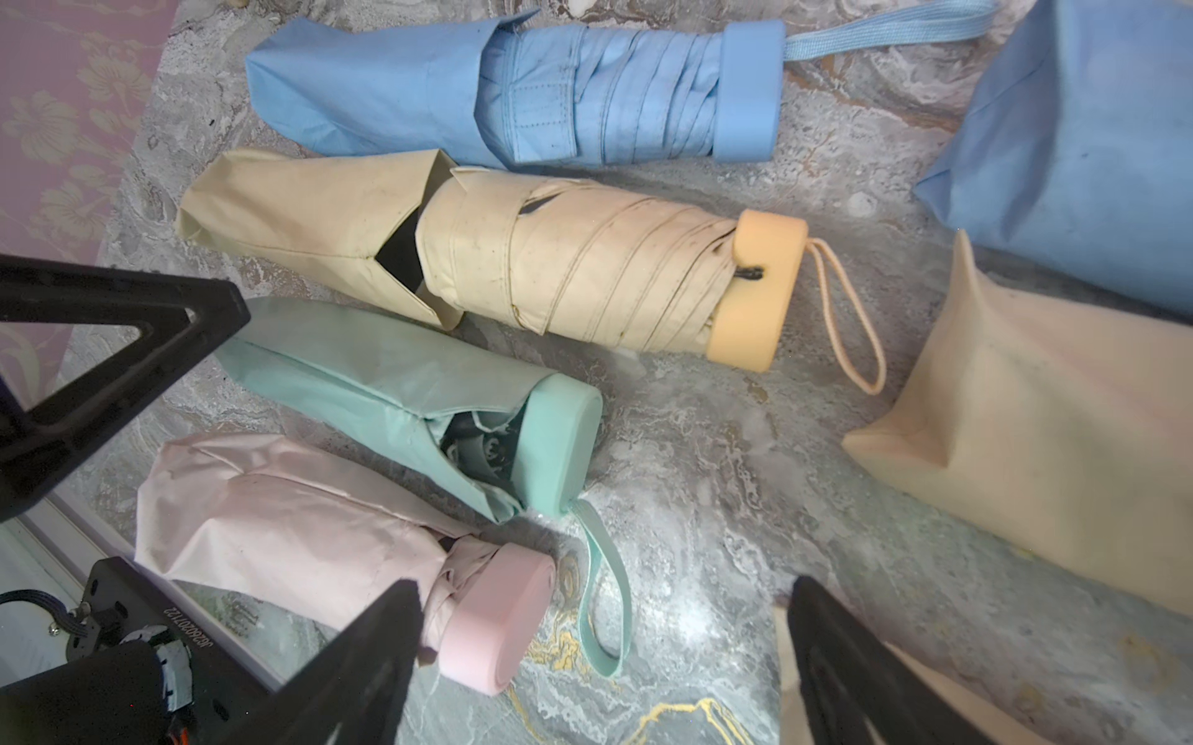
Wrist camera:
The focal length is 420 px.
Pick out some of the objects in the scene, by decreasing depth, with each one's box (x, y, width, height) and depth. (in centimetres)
blue fabric pouch: [246, 14, 282, 154]; 20.3 cm
beige fabric pouch: [175, 148, 287, 182]; 19.9 cm
blue folding umbrella: [246, 0, 750, 168]; 18.1 cm
beige folding umbrella: [176, 149, 709, 245]; 14.3 cm

